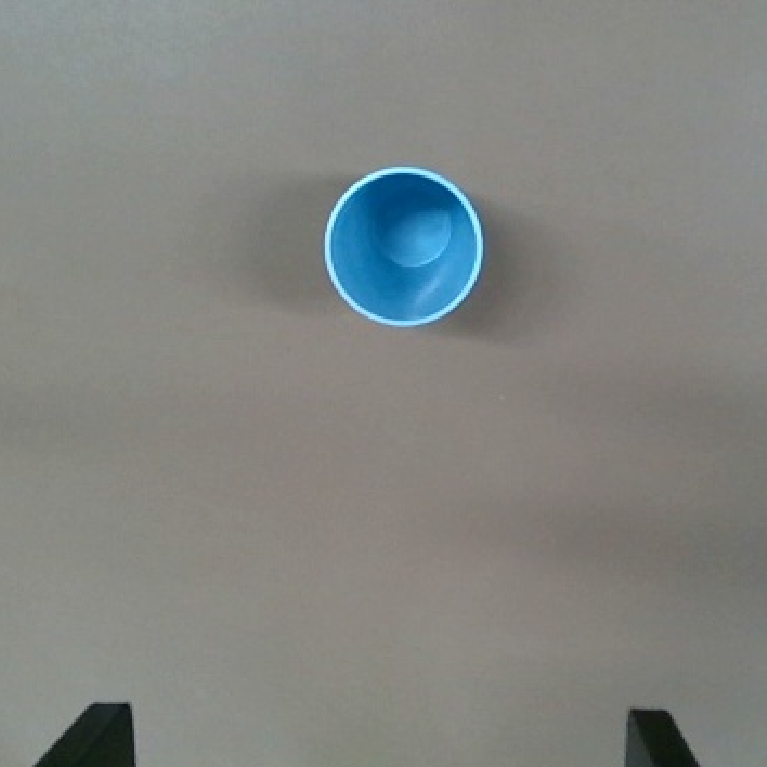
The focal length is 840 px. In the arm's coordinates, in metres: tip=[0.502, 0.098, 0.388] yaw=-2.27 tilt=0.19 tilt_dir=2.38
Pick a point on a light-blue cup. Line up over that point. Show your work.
Light-blue cup: pixel (406, 245)
Where the gripper would land: (426, 333)
Gap right in the image ≈ -0.012 m
Gap up in the image ≈ 0.056 m
Image right, in the arm's axes = (cos(yaw), sin(yaw)) = (cos(-2.27), sin(-2.27)) = (-0.644, -0.765)
Image up, in the arm's axes = (-sin(yaw), cos(yaw)) = (0.765, -0.644)
Move = gap right * image right + gap up * image up = -0.012 * (-0.644, -0.765) + 0.056 * (0.765, -0.644) = (0.051, -0.027) m
Goal = tip + move = (0.502, 0.098) + (0.051, -0.027) = (0.553, 0.071) m
Length of the move = sqrt(0.051^2 + (-0.027)^2) = 0.058 m
Lined up before moving (within 0.02 m)? 0.058 >= 0.02, so no
